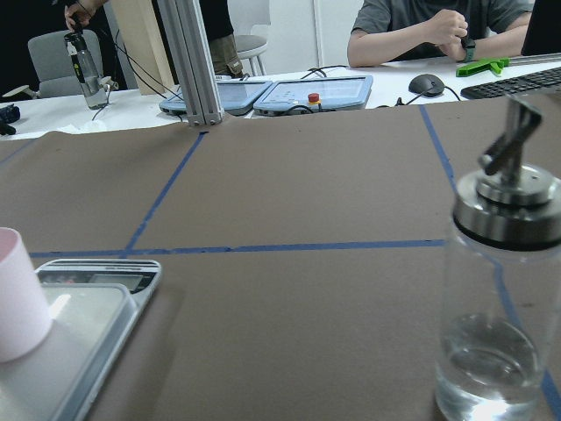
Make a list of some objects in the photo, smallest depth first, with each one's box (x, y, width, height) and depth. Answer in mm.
1. clear glass bottle: [436, 100, 125, 321]; 218 mm
2. pink cup: [0, 227, 52, 135]; 309 mm
3. silver digital scale: [0, 260, 161, 161]; 356 mm
4. black keyboard: [460, 67, 101, 32]; 965 mm
5. black computer mouse: [408, 74, 36, 23]; 1041 mm
6. blue tablet device: [253, 75, 120, 42]; 1099 mm
7. green clamp: [456, 58, 53, 19]; 1127 mm
8. blue tablet device: [160, 81, 113, 35]; 1161 mm
9. black wristwatch: [461, 37, 15, 25]; 1198 mm
10. clear glass bottle: [64, 32, 43, 78]; 1290 mm

